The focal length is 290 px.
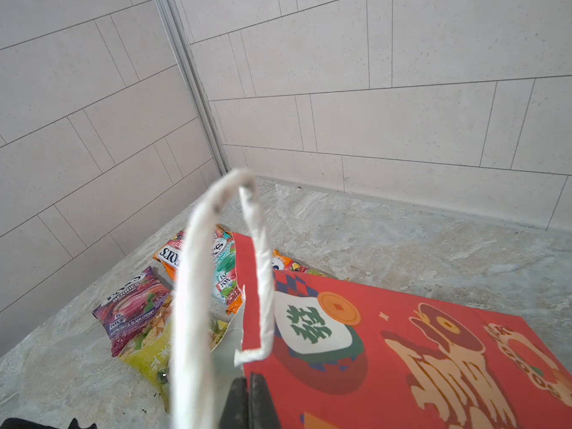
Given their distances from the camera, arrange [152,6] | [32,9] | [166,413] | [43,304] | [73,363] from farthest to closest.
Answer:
[152,6], [43,304], [32,9], [73,363], [166,413]

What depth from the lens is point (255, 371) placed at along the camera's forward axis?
0.117 metres

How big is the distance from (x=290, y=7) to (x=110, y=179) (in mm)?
521

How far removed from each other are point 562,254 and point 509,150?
14.8cm

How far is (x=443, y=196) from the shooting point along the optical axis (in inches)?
22.19

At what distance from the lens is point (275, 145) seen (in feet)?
2.425

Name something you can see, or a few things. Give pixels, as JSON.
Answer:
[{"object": "white cord handle", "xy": [189, 308]}]

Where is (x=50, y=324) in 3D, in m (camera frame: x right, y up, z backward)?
(-0.485, -0.212, -0.517)

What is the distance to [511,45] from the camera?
0.411 metres

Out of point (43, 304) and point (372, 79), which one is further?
point (43, 304)

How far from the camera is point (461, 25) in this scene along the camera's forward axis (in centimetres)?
42.6

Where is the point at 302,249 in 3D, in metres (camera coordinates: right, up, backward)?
(0.027, -0.063, -0.542)

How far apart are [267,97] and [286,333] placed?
0.609 meters

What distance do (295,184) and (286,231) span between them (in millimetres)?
187

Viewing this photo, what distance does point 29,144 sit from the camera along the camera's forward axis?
519mm

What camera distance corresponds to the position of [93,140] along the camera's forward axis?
60.7cm

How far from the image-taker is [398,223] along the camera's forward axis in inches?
21.38

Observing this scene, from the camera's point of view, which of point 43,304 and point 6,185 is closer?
point 6,185
